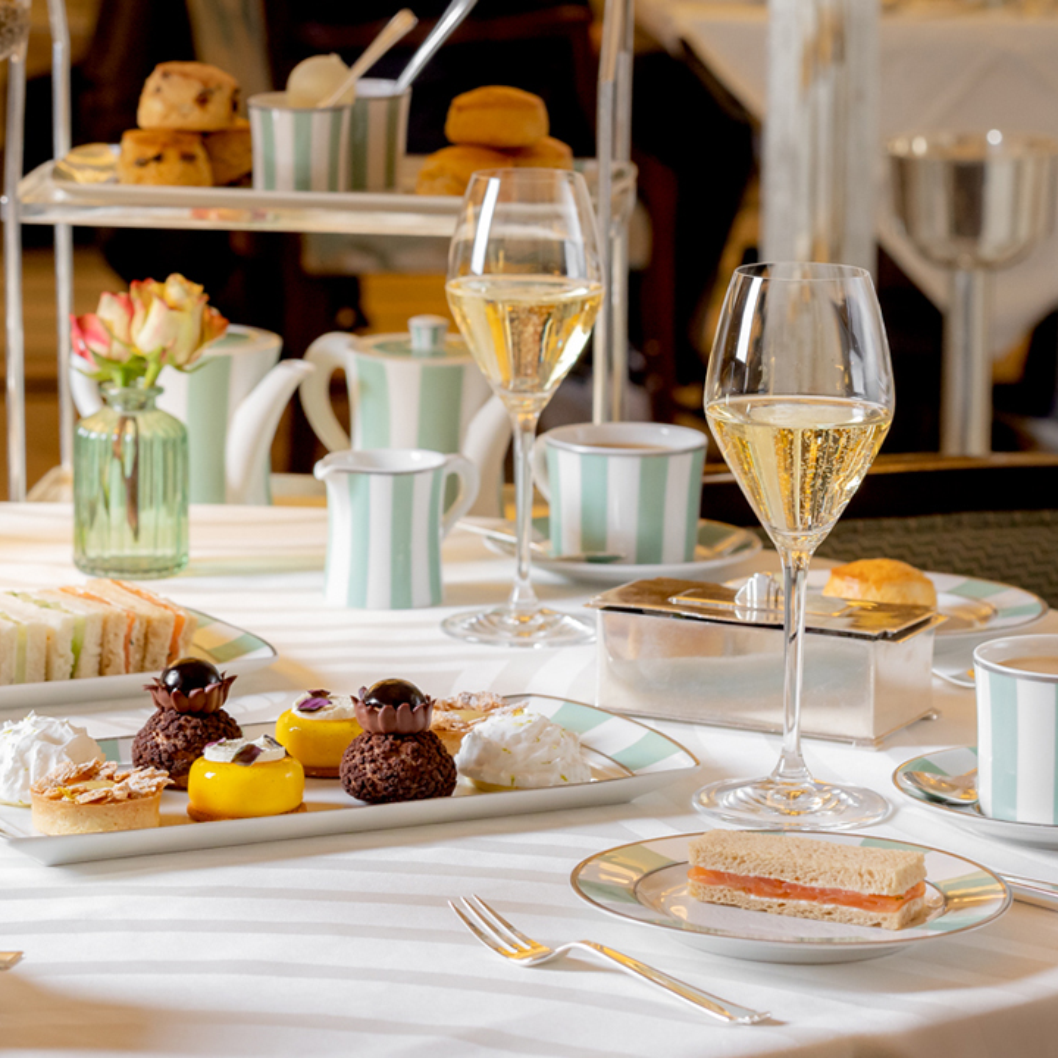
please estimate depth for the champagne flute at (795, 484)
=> ~1.47 m
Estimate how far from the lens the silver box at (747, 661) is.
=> ~1.62 m
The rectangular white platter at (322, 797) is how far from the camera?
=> ~1.50 m
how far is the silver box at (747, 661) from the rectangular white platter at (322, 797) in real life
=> ~0.23 m
